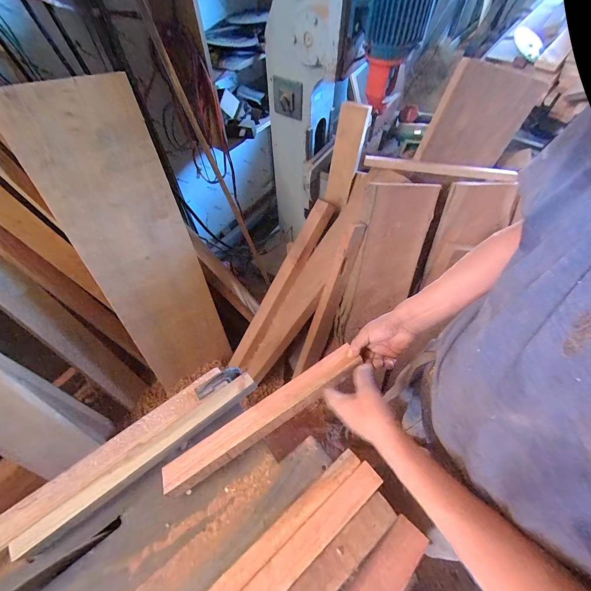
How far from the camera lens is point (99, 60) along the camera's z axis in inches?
34.83

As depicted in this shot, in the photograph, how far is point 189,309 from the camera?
1028 mm

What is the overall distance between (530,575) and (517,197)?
0.881m

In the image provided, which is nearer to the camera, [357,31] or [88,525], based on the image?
[88,525]

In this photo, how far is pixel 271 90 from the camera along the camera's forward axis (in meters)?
0.997

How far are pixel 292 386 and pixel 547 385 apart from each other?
15.97 inches

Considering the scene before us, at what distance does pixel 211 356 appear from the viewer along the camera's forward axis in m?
1.147

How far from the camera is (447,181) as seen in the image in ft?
2.865

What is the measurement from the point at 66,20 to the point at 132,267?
62.0cm

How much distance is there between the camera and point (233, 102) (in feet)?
3.959

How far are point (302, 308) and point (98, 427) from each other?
909 mm

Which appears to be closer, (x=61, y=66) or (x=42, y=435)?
(x=61, y=66)

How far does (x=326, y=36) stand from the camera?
774 millimetres

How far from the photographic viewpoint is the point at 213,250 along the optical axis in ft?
4.836

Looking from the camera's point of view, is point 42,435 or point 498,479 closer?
point 498,479

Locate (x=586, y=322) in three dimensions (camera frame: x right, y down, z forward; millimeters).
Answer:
(193, 18, 191)

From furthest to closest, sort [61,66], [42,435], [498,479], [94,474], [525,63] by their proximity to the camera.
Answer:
[525,63] > [42,435] > [61,66] > [94,474] > [498,479]

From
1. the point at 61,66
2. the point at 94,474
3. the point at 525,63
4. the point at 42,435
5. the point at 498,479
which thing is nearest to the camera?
the point at 498,479

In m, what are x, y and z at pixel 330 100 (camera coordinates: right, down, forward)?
(0.128, -0.720, 1.048)

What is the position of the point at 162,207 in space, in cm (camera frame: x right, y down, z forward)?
(-41.7, -27.2, 86.4)

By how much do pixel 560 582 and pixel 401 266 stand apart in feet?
2.375

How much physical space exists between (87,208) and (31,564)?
757mm

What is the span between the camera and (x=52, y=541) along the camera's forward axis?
0.471 meters
